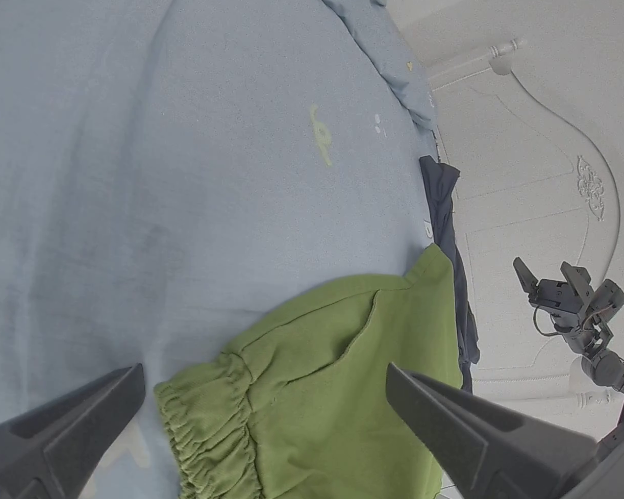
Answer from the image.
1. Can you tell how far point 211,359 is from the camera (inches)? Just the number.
3.6
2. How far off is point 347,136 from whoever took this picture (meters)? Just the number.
0.247
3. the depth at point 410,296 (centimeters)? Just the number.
26.1
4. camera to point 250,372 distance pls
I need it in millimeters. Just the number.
96
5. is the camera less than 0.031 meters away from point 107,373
No
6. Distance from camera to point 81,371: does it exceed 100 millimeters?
No
